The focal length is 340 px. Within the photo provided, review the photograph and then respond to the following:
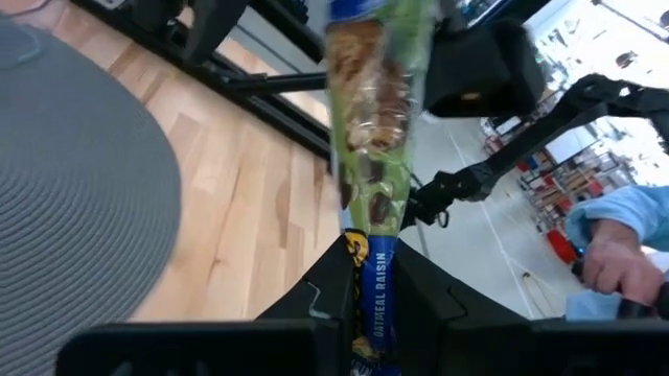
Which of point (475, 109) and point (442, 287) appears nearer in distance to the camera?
point (442, 287)

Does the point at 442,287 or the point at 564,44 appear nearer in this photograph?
the point at 442,287

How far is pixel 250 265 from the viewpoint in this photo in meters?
0.377

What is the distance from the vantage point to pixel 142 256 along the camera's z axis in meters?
0.301

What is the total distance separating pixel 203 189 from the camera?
1.276ft

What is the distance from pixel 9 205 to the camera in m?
0.253

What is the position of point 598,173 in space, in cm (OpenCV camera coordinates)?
(299.2, -20.3, 383.8)

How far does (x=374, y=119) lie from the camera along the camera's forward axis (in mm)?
96

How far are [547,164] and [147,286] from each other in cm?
485.0

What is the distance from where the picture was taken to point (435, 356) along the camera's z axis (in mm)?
63

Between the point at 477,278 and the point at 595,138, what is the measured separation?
2672mm

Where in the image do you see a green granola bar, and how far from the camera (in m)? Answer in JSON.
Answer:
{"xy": [376, 115], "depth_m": 0.096}

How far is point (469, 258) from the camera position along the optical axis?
108.01 inches

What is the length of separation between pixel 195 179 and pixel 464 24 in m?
0.330

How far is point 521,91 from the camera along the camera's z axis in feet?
0.482

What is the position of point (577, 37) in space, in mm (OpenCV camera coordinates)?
(2868, -1846, 3996)

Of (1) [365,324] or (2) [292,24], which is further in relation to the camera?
(2) [292,24]

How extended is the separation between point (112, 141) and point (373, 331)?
356 millimetres
